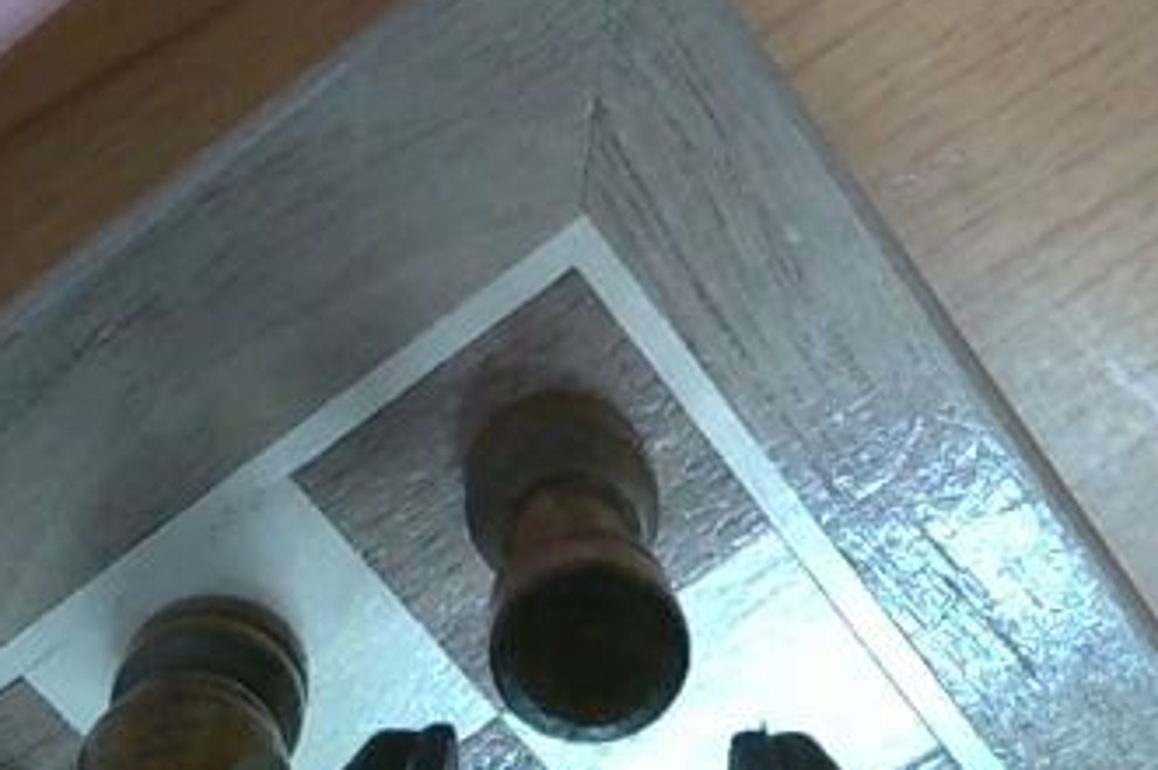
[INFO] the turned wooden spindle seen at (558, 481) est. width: 1.1 centimeters
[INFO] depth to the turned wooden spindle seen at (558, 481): 11.2 centimeters
